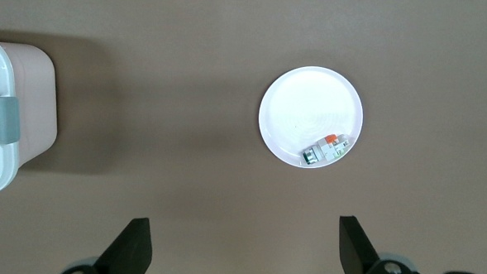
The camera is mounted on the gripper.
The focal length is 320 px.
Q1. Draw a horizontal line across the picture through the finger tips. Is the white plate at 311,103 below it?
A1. No.

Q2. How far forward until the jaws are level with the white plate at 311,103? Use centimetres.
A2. 41.7 centimetres more.

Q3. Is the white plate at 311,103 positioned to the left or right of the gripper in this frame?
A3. It's right for the white plate at 311,103.

